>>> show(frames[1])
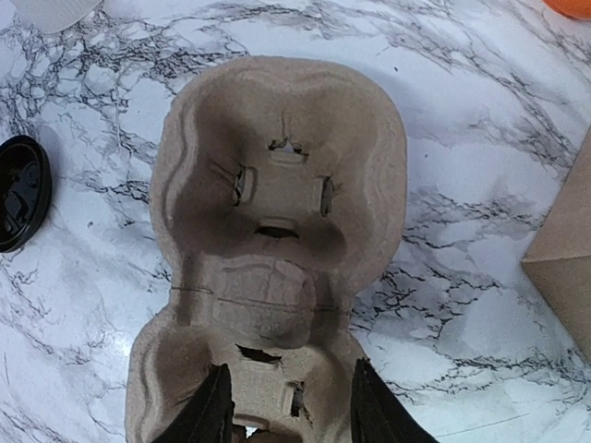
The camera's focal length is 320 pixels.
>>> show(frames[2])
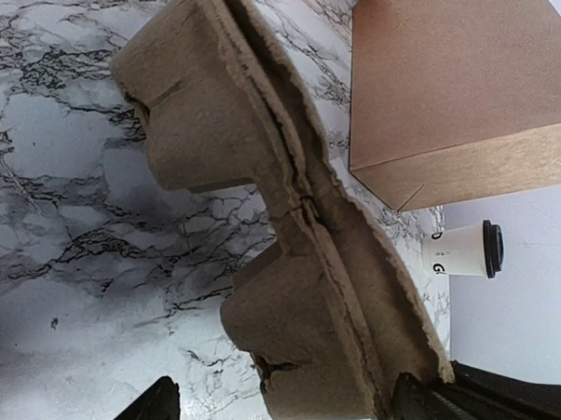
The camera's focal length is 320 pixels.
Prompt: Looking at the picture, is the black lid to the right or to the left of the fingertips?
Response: right

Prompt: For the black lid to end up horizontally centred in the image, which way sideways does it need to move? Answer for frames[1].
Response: right

